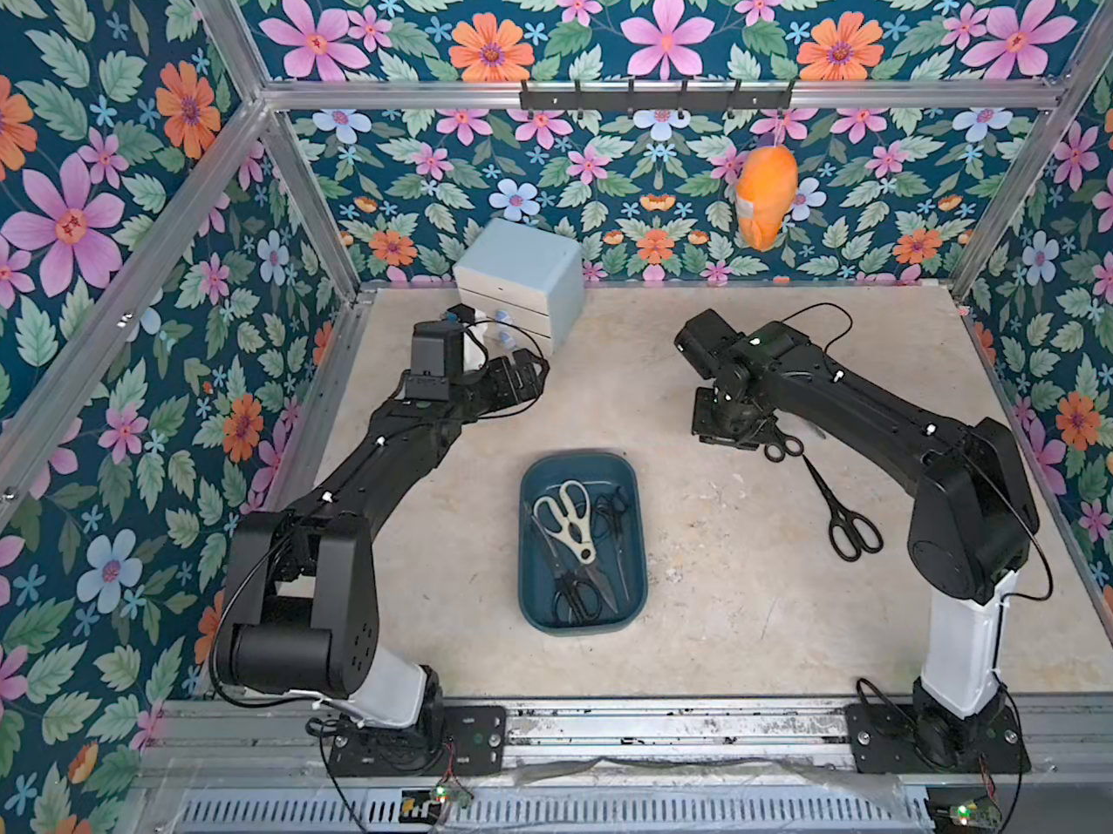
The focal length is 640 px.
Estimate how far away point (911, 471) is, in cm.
52.1
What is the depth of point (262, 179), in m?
0.995
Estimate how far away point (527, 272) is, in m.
1.035
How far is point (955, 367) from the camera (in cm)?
111.8
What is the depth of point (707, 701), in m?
0.788
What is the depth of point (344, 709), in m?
0.538
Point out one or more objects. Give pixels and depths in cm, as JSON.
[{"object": "blue black handled scissors", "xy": [568, 601], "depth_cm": 84.6}, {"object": "teal plastic storage box", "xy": [537, 472], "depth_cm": 91.0}, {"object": "black scissors near pink", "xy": [615, 504], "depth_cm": 93.4}, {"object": "orange hanging plush toy", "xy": [767, 197], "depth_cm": 98.8}]
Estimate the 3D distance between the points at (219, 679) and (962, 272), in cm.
126.2
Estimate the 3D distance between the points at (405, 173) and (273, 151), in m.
0.198
